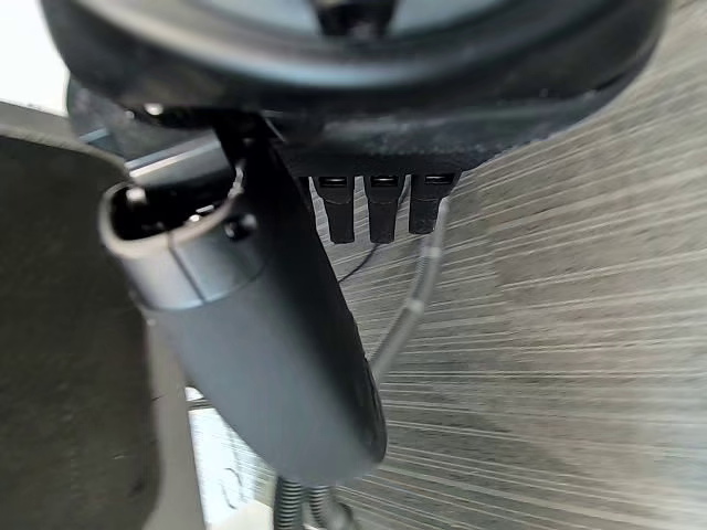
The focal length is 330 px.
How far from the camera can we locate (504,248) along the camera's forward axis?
612 millimetres

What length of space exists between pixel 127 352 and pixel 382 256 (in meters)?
0.62

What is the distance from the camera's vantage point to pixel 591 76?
45 mm

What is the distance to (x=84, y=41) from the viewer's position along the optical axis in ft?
0.13

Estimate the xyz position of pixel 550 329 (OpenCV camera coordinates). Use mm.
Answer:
(328, 104, 569)

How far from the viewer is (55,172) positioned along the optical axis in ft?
0.58

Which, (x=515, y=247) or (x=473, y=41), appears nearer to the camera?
(x=473, y=41)

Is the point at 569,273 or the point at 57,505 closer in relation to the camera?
the point at 57,505

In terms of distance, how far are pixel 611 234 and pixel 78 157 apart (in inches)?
24.90

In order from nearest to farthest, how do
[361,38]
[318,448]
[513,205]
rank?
[361,38], [318,448], [513,205]

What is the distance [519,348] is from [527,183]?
293 mm

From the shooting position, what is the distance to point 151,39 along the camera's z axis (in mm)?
38

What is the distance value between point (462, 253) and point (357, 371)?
637mm

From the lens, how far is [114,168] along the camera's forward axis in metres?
0.22

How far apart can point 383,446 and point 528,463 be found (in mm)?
676

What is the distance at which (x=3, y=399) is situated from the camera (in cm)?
13.4

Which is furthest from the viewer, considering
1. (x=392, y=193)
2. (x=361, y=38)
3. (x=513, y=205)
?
(x=513, y=205)

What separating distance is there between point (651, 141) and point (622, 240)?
0.14 metres

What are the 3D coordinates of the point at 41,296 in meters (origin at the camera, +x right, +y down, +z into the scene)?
(-0.151, 0.013, 0.157)

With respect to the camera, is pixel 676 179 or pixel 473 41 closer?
pixel 473 41

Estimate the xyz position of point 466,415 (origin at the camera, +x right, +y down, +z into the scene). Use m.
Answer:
(0.219, 0.298, 0.674)

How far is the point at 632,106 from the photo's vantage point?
0.48m

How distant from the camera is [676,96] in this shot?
45.0 cm
